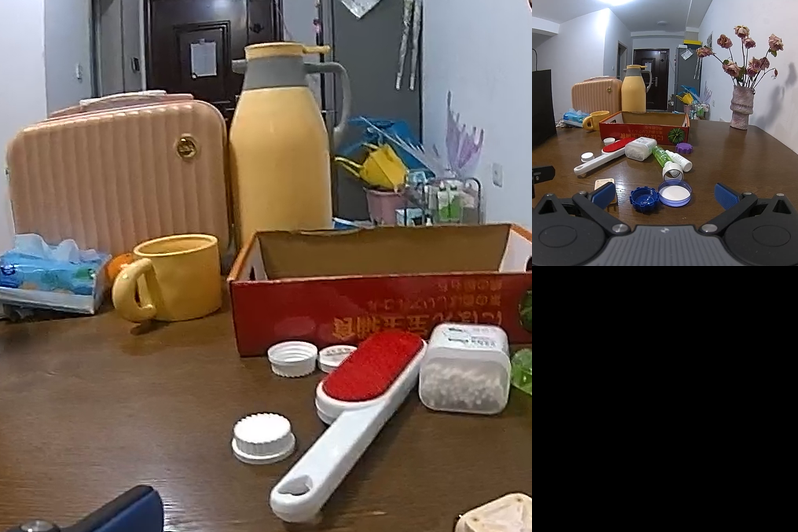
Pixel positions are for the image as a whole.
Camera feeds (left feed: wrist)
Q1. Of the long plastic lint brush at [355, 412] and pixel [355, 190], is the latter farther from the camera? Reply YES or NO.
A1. YES

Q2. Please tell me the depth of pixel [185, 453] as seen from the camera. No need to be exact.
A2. 379 millimeters

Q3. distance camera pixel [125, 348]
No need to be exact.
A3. 569 millimeters

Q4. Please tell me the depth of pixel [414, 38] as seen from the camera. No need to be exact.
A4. 3123 millimeters

